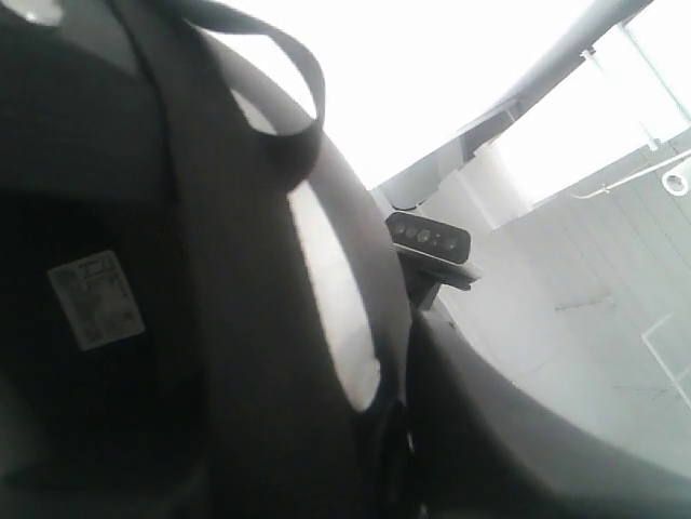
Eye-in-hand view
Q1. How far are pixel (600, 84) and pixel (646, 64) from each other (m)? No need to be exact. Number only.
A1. 0.2

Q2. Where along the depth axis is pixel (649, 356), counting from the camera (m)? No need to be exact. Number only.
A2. 4.9

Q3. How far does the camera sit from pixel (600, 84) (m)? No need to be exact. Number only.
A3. 2.3

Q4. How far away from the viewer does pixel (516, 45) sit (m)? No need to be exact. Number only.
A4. 2.0

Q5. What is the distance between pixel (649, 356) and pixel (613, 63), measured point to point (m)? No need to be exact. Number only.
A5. 3.7

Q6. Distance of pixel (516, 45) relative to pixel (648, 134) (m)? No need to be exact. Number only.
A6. 0.7

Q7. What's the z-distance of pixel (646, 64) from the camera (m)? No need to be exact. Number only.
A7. 2.1

